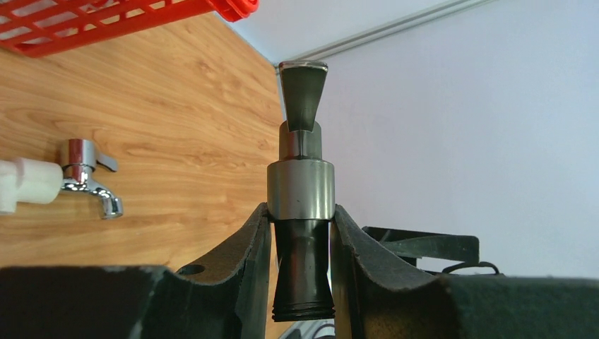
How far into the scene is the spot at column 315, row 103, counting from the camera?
About 5 in from the camera.
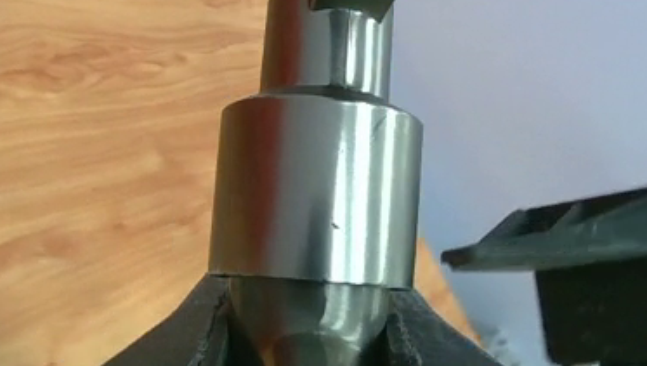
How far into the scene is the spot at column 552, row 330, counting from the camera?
About 11 in from the camera.
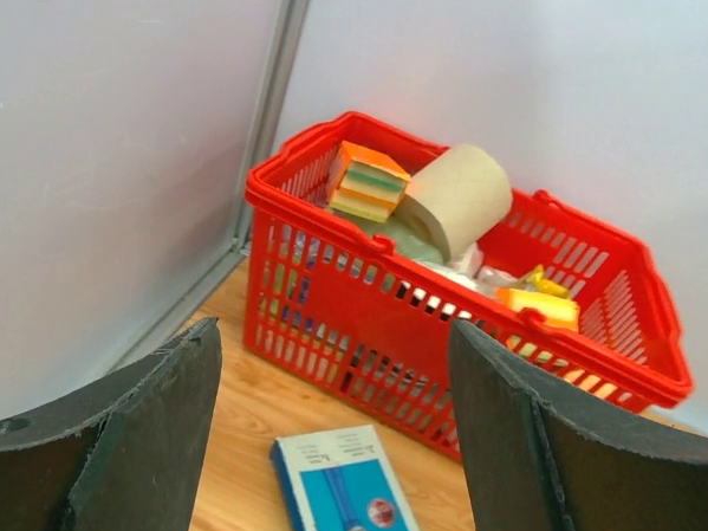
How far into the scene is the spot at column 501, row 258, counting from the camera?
About 29 in from the camera.
